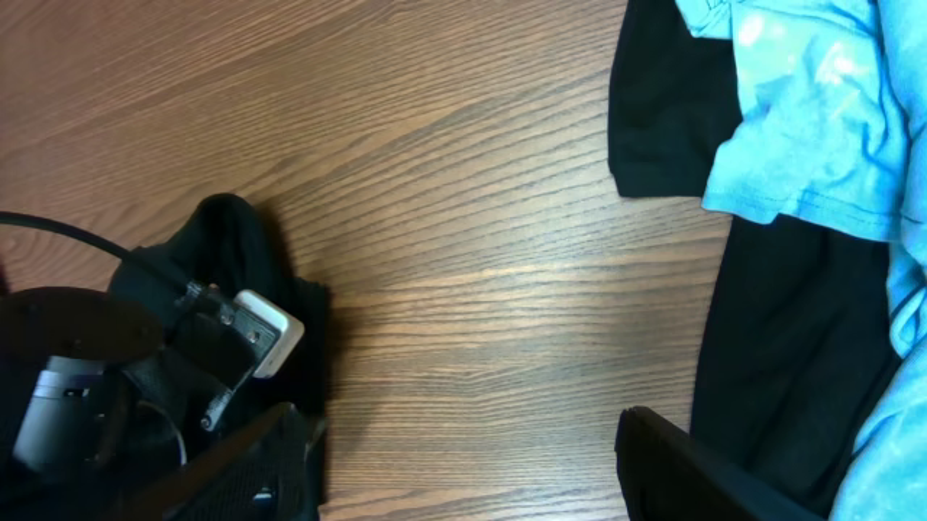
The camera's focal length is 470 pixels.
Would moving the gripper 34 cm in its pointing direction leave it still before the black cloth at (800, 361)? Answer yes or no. No
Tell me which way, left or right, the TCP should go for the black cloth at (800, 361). I'd say right.
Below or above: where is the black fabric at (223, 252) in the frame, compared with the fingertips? The black fabric at (223, 252) appears above the fingertips in the frame.
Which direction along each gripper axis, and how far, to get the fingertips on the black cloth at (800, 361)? Shift 20.2 cm right, 9.9 cm down and 15.6 cm forward.
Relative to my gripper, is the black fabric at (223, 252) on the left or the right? Left for the black fabric at (223, 252).
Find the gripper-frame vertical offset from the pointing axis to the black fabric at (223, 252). It's 8.4 cm down in the gripper's frame.
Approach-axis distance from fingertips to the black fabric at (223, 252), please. Around 28.0 cm to go.
